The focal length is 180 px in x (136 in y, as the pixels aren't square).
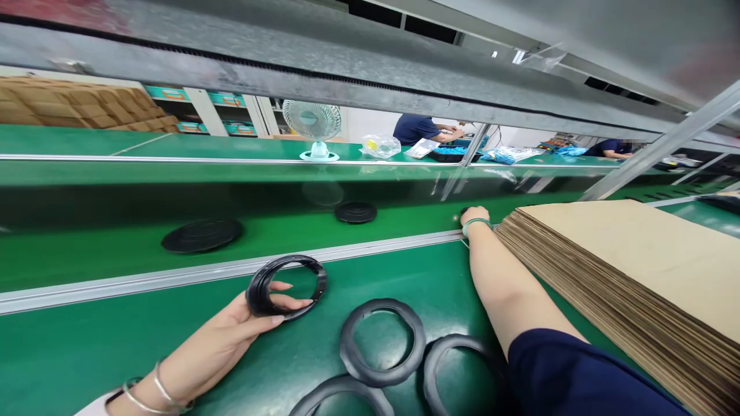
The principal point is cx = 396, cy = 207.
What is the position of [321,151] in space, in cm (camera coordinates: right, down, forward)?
(-35.7, -35.3, 85.4)

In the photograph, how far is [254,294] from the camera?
0.24 meters

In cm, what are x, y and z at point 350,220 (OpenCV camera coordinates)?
(-12.6, 4.5, 48.8)

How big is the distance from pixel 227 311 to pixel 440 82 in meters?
0.52

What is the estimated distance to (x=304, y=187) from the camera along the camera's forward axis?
99.0 cm

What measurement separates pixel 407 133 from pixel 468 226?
117.2cm

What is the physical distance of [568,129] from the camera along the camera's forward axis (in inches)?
13.30

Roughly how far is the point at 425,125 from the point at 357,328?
148.2 centimetres

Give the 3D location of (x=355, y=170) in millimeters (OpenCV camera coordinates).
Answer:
(-242, -285, 1047)

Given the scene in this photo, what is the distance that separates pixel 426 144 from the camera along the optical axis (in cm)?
111.9

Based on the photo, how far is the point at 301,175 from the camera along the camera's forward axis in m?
0.97

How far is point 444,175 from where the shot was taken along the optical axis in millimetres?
1914

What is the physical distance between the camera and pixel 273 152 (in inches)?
76.46

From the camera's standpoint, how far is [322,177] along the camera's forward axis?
99.5cm

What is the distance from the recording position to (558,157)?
2218 mm
